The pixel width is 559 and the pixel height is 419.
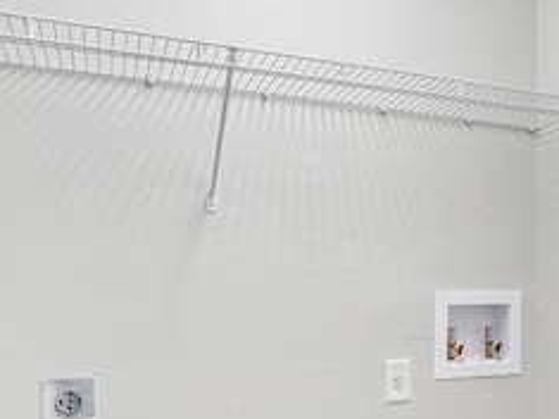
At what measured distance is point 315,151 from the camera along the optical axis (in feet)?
6.10

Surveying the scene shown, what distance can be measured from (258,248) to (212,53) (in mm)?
481

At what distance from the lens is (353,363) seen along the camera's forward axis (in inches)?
72.4

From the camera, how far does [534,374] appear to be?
1946mm

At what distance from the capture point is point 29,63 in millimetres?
1734

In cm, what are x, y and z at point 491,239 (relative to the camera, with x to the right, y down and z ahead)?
(61, 8, 196)

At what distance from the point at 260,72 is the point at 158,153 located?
0.32 metres

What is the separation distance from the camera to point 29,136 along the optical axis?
172 cm

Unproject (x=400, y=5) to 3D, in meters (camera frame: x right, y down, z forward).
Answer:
(0.34, -0.56, 1.96)

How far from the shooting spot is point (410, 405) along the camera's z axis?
6.13ft

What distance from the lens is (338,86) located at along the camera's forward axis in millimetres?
1849

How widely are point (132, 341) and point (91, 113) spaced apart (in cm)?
52

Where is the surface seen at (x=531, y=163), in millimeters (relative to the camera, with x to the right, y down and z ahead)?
(752, -143, 2007)

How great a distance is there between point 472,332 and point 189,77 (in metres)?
1.02

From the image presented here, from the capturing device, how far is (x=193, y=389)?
68.8 inches

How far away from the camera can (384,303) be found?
1.87 metres

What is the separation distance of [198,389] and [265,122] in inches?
26.5

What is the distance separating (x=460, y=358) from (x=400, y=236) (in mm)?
401
